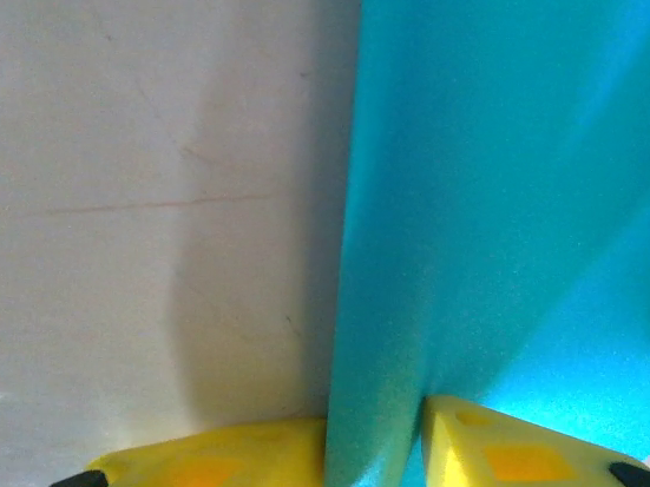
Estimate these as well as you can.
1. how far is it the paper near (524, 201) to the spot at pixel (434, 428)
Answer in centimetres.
~4 cm
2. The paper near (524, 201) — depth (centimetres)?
~7 cm
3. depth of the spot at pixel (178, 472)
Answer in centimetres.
~7 cm
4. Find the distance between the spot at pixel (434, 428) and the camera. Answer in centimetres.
~8 cm
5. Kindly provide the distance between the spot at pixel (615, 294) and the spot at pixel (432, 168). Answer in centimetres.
~5 cm
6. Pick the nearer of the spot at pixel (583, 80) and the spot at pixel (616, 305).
the spot at pixel (583, 80)
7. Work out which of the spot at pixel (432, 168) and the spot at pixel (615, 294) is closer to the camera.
the spot at pixel (432, 168)
